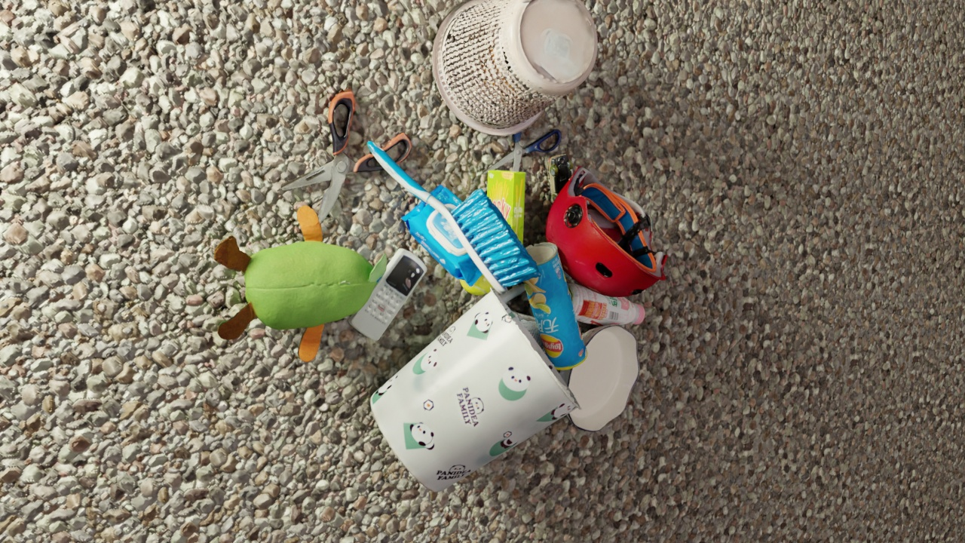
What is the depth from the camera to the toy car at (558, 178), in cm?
122.6
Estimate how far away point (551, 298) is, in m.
1.10
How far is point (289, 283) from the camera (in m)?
0.95
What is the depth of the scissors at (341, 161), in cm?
104.6
